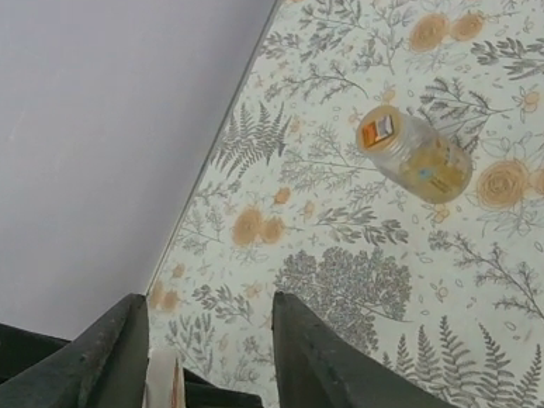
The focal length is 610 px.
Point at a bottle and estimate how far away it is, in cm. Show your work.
Pixel: (419, 159)
Edge pixels: (393, 179), (433, 128)
Apparent size = sqrt((433 - 393)**2 + (179 - 128)**2) = 65 px
Actual size ~ 4.6 cm
Distance = focal length * actual size / apparent size = 610 * 4.6 / 65 = 43.2 cm
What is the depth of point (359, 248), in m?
0.547
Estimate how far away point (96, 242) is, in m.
0.815
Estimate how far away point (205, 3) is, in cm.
80.6
